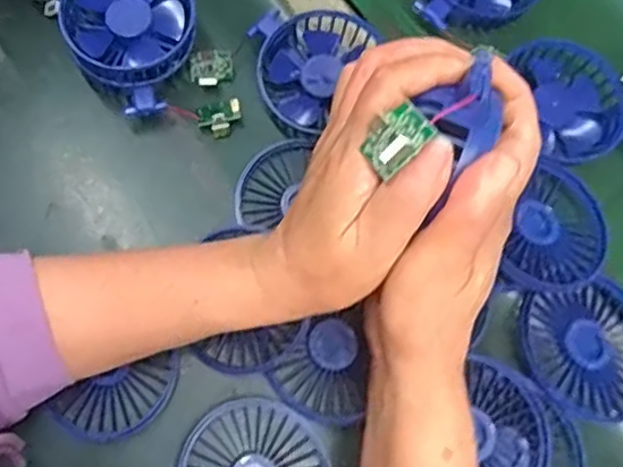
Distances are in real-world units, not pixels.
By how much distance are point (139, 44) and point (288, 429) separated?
260mm

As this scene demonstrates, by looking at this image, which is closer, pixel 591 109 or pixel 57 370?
pixel 57 370

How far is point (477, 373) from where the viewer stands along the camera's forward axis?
439 mm

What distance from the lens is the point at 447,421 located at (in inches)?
13.15

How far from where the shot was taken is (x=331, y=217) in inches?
12.30

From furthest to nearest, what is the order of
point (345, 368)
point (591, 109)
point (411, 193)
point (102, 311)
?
point (591, 109), point (345, 368), point (102, 311), point (411, 193)

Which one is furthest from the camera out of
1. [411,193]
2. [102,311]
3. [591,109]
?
[591,109]

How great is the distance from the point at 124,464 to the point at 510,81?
30.5 centimetres

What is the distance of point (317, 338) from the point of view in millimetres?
437

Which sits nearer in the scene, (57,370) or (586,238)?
(57,370)

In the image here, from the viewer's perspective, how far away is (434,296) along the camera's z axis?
0.312 meters

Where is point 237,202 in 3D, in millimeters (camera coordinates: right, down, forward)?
(-50, -22, 447)

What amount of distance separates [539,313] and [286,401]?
166mm

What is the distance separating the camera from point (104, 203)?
1.458 ft

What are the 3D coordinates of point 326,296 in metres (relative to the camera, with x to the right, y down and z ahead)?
(0.005, 0.028, 0.328)

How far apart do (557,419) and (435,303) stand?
0.172 metres

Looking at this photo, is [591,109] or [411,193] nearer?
[411,193]

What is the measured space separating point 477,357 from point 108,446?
22.8cm

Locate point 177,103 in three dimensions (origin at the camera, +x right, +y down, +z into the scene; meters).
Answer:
(-0.097, -0.094, 0.468)

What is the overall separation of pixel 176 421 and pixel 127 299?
0.108m

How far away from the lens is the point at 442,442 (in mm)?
333

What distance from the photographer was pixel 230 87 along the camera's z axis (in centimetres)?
46.8

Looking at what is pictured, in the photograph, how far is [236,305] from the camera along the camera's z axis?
34.9 centimetres
